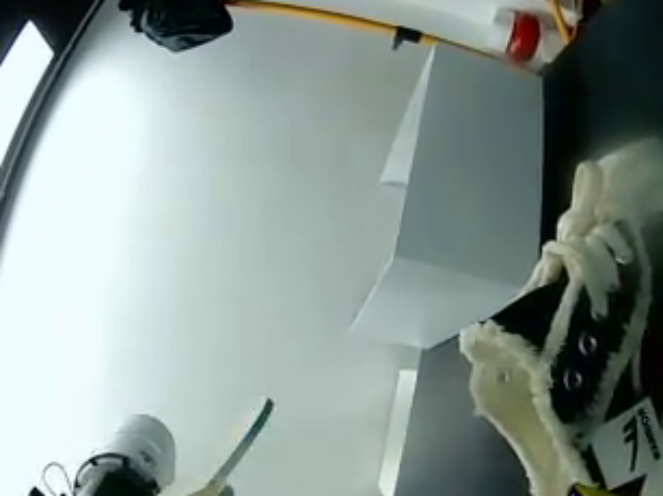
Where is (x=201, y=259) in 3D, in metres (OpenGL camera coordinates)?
(-0.482, -0.031, -1.649)

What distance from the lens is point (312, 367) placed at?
5.118 feet

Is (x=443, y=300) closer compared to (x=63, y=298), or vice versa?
(x=443, y=300)

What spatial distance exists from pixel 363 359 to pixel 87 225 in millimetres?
1233

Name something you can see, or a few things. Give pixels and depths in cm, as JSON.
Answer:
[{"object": "shoe", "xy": [627, 350], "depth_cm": 16.5}]

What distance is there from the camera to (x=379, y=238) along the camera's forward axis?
168.8cm

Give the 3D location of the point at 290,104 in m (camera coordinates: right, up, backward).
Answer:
(-0.182, 0.598, -1.824)

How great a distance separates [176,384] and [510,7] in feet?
7.190

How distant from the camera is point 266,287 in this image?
163.1 cm

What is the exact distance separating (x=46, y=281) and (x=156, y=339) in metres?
0.585

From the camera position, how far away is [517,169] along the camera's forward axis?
1.439 feet

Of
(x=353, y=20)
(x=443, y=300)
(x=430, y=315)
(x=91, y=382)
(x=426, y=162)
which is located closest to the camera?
(x=426, y=162)

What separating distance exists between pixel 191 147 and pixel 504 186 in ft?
5.153

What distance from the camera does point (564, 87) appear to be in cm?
42.9

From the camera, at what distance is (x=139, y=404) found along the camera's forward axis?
149.9cm

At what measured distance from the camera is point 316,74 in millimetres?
1863

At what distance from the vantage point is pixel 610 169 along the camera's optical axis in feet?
0.668

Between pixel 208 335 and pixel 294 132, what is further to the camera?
pixel 294 132
